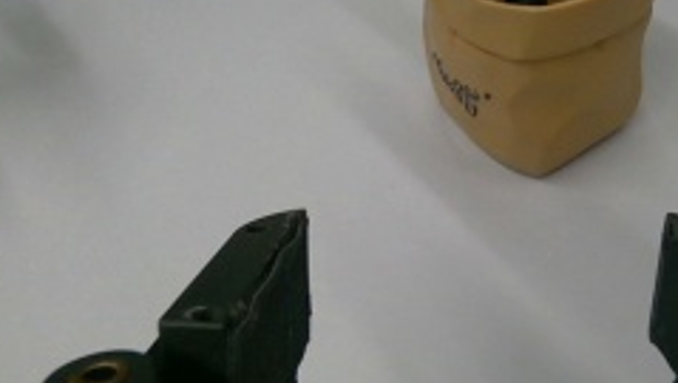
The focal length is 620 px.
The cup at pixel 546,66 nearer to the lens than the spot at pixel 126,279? Yes.
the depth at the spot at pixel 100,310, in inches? Depth: 9.7 inches.
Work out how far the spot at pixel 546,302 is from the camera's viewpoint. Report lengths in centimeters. Estimated at 19.5 centimeters.
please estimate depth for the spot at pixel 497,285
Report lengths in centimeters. About 20.3 centimeters.
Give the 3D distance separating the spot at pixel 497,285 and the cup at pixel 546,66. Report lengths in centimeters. I'd say 7.4 centimeters.
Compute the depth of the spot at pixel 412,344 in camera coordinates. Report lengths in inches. Its depth is about 7.9 inches.
